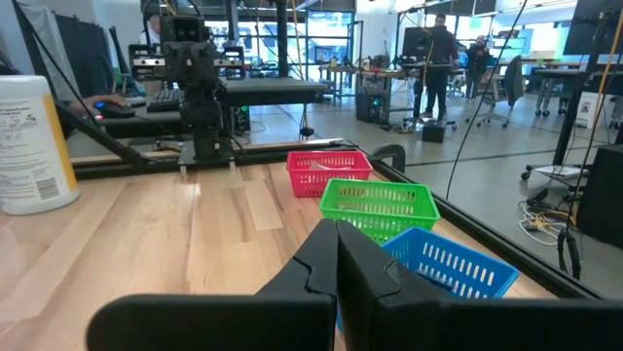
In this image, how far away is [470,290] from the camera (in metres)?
0.320

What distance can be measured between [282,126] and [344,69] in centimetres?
155.4

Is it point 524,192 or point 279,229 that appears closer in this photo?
point 279,229

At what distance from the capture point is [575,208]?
2176 mm

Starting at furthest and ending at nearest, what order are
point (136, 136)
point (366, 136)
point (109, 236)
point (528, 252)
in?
point (366, 136)
point (136, 136)
point (109, 236)
point (528, 252)

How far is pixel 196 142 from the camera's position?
707mm

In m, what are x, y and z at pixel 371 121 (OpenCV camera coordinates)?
(0.966, -0.874, 4.982)

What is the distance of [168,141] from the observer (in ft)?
3.278

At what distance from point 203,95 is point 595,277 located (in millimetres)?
1968

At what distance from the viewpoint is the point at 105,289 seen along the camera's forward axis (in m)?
0.347

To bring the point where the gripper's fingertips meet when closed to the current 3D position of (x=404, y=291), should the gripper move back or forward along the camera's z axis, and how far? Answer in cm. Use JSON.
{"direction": "back", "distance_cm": 4.9}

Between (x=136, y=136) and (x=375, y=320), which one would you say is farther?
(x=136, y=136)

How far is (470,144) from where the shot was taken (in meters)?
3.990

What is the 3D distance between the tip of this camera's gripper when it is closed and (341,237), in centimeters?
2.1

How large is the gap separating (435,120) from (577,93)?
204.8 centimetres

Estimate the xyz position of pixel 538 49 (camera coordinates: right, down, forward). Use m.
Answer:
(3.294, -1.836, 4.512)

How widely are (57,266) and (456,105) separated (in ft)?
18.576

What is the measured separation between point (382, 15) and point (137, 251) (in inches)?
200.02

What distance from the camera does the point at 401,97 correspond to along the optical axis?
504.3 centimetres

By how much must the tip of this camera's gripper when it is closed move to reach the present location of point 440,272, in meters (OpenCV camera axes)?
(0.131, 0.085, 0.233)

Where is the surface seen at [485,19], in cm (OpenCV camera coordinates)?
(260.6, -234.5, 466.3)

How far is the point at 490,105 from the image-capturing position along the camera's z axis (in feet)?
16.892

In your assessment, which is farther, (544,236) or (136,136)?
(544,236)

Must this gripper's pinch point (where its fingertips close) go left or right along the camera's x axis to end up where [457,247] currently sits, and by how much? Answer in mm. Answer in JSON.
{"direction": "right", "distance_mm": 143}

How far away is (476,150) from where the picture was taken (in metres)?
3.762

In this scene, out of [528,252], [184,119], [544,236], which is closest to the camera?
[528,252]

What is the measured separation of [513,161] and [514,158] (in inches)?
3.90
